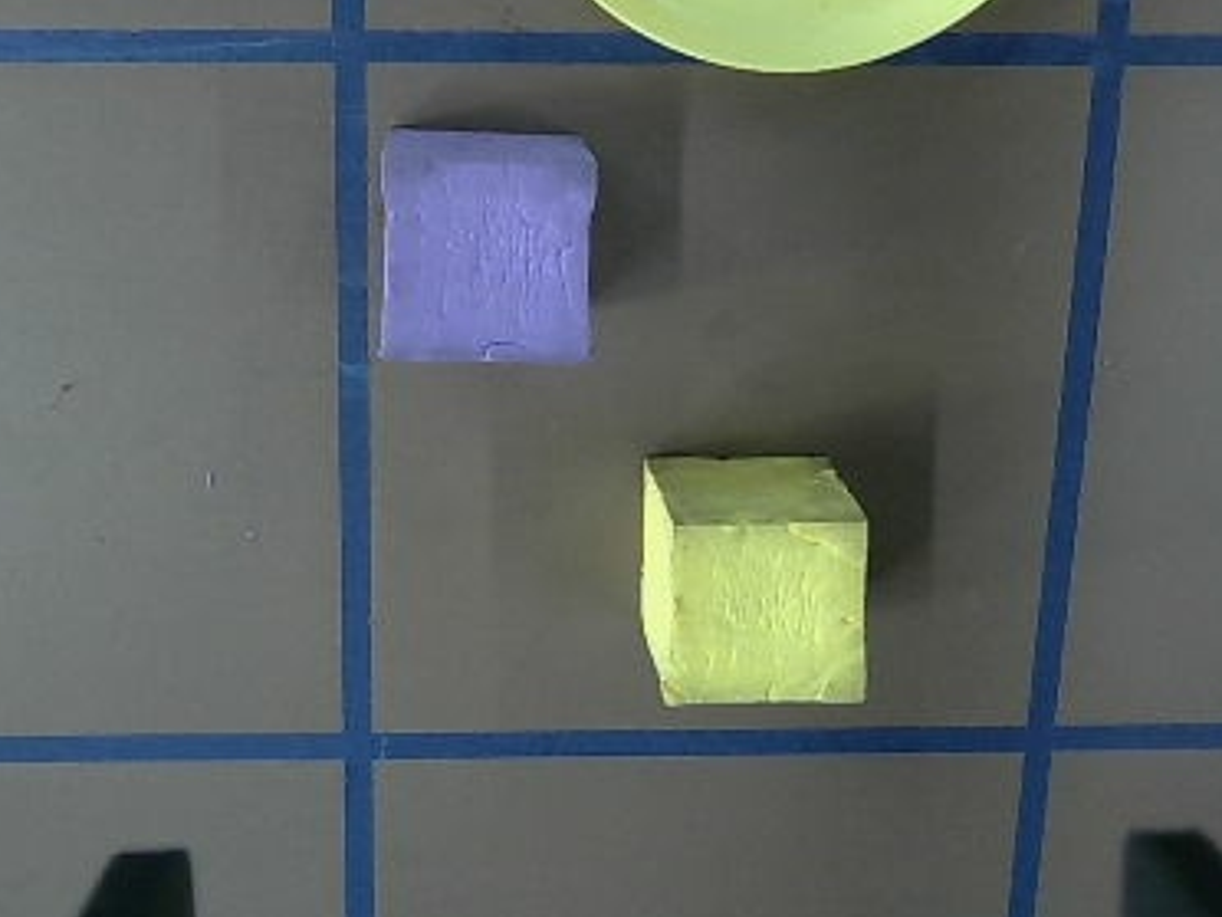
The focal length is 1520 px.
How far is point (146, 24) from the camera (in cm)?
46.5
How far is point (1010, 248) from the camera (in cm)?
49.2
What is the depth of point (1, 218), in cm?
47.8
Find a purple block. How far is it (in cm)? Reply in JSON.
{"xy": [484, 208], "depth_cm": 42.3}
